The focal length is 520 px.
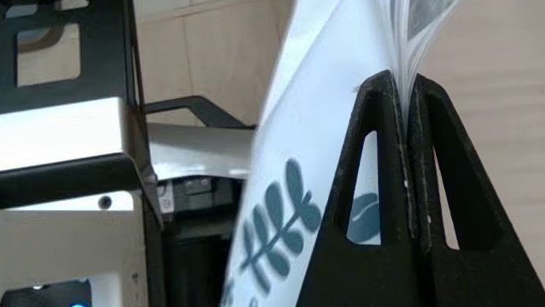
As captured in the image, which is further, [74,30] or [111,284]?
[74,30]

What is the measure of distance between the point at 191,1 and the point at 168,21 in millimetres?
72

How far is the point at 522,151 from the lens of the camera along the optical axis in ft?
0.869

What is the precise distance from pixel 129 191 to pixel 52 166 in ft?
0.228

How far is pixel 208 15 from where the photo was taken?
4.052 feet

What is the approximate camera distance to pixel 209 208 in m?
0.899

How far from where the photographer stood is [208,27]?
48.34 inches

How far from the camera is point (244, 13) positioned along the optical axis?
1211 millimetres

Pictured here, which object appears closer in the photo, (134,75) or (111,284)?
(111,284)

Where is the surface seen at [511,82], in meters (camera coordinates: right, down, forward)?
(0.135, -0.040, 0.272)

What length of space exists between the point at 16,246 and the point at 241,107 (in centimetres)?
86.2

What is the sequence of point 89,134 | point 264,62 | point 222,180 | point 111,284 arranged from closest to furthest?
1. point 111,284
2. point 89,134
3. point 222,180
4. point 264,62

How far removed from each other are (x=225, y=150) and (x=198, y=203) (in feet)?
0.348

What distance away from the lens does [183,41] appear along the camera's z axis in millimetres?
1240

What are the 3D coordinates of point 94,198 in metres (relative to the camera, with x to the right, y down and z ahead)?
(-0.156, 0.038, 0.496)

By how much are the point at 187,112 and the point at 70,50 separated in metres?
0.411

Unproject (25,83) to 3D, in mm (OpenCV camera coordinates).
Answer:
(-233, -69, 528)

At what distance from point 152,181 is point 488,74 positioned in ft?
1.169

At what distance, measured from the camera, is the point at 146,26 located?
1.277 meters

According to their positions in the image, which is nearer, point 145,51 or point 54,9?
point 54,9

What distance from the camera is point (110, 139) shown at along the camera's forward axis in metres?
0.493

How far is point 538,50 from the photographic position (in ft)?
0.891

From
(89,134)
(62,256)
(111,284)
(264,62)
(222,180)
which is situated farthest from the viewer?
(264,62)
